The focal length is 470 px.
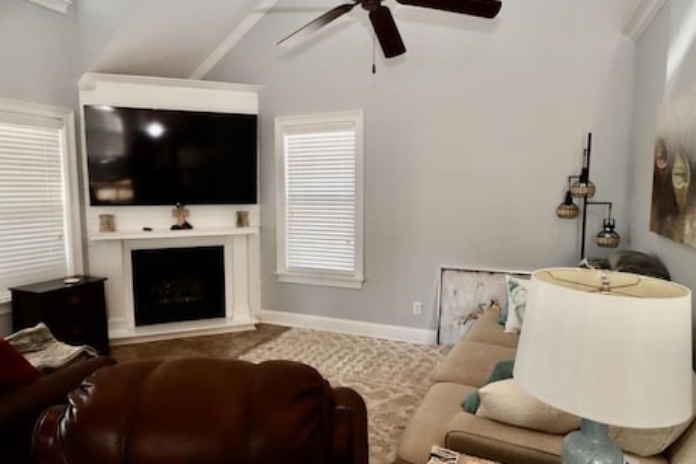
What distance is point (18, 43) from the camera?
12.0 feet

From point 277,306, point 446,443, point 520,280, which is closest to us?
point 446,443

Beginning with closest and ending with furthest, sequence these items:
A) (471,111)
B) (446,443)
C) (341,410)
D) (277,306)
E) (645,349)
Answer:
(645,349), (341,410), (446,443), (471,111), (277,306)

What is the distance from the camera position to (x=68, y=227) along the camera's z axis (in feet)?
13.6

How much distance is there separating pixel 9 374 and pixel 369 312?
125 inches

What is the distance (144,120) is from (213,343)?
7.16 feet

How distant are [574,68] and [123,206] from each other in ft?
13.2

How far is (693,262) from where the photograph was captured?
2.32 meters

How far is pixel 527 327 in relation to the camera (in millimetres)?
1163

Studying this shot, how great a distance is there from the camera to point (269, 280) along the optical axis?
494 centimetres

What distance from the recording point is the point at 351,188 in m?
4.55

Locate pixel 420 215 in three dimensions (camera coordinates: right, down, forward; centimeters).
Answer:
(65, -15, 433)

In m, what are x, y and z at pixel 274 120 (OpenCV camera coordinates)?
(-0.76, -1.12, 4.73)

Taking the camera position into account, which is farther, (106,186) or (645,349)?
(106,186)

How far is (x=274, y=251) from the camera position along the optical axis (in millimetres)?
4881

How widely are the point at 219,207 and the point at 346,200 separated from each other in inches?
51.4

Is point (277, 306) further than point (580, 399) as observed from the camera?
Yes

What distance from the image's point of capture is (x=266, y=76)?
4.71m

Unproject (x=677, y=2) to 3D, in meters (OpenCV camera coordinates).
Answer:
(1.80, -1.26, 2.73)

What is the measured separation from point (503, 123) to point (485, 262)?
1187mm

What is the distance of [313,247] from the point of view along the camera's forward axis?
4742 mm

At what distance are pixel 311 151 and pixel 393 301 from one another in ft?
5.46
